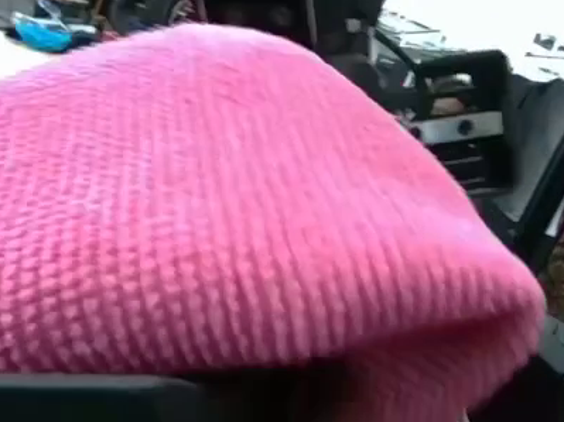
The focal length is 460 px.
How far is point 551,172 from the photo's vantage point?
2.080 feet

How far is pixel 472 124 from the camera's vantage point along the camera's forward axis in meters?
0.173

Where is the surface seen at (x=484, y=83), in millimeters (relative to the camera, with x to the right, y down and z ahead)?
(80, -50, 172)

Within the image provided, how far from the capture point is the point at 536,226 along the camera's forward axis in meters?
0.637

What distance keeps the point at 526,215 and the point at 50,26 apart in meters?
2.725

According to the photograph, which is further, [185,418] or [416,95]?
[416,95]

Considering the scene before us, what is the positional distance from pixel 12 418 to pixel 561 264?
3.107 m

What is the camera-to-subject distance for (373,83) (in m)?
0.157

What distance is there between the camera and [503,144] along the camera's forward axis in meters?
0.174

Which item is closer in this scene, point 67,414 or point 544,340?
point 67,414

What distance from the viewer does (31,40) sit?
2552mm

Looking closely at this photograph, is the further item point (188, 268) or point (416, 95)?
point (416, 95)

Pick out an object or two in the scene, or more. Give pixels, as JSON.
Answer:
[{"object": "pink cloth", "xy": [163, 205]}]

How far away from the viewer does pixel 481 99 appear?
0.173m

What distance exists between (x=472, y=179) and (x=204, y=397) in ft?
0.526

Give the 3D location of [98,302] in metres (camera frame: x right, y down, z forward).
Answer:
(-0.019, 0.010, 0.051)

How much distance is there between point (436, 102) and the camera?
0.575ft

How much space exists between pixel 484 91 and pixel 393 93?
0.036 meters
